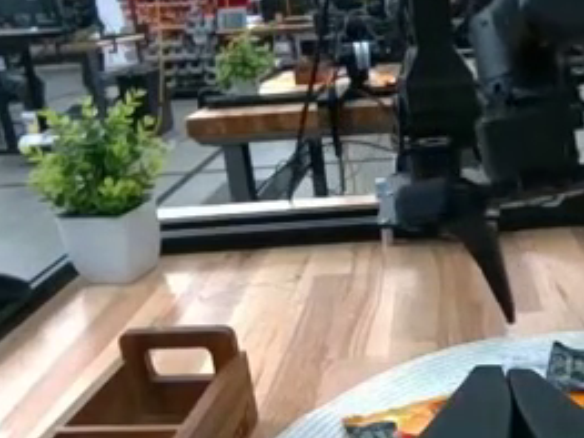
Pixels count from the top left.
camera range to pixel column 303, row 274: 703 mm
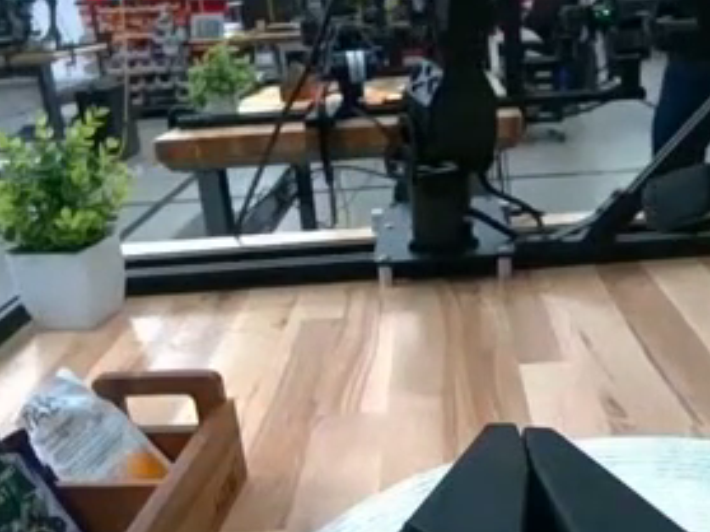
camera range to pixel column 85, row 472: 412 mm
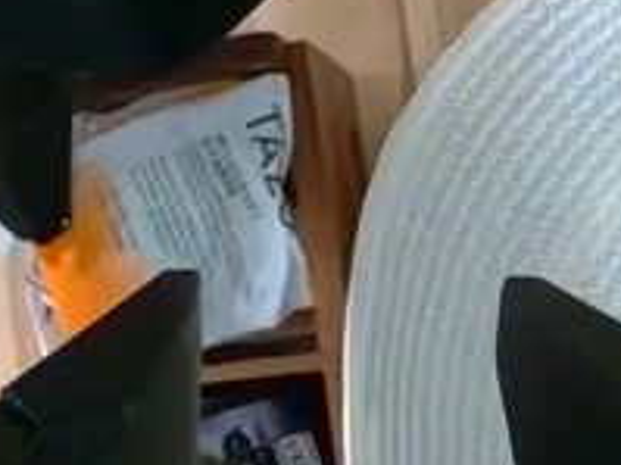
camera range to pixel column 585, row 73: 286 mm
